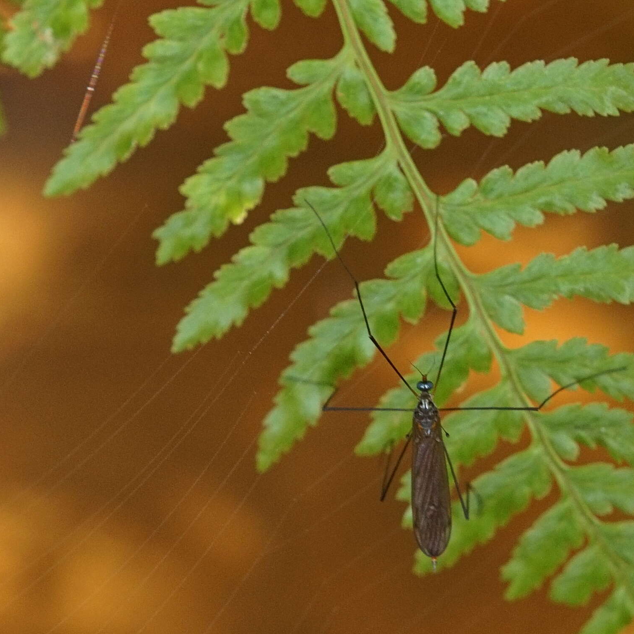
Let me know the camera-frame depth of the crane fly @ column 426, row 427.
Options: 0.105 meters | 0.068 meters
0.105 meters

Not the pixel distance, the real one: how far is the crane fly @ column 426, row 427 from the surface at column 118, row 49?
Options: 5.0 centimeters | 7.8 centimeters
5.0 centimeters

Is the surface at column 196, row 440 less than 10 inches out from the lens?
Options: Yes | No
Yes

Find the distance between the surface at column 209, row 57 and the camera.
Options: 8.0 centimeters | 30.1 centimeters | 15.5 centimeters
8.0 centimeters

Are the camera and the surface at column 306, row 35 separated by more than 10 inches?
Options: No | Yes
No

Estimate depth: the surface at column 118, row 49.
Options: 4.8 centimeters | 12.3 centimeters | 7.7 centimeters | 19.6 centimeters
12.3 centimeters

